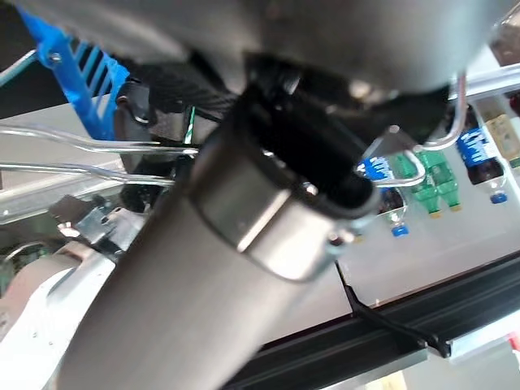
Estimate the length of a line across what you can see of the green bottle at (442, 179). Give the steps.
Real size ≈ 6.0 cm
Edges: (434, 184), (453, 173)
Size in pixels = sqrt((453 - 434)^2 + (184 - 173)^2) = 22 px
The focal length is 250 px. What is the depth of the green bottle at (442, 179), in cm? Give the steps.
Depth = focal length * real size / size in pixels = 250 * 6.0 / 22 = 68.2 cm
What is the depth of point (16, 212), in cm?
39.3
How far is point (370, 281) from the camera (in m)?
0.655
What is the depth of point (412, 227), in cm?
68.5
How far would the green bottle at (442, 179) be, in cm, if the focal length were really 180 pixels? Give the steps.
Depth = focal length * real size / size in pixels = 180 * 6.0 / 22 = 49.1 cm
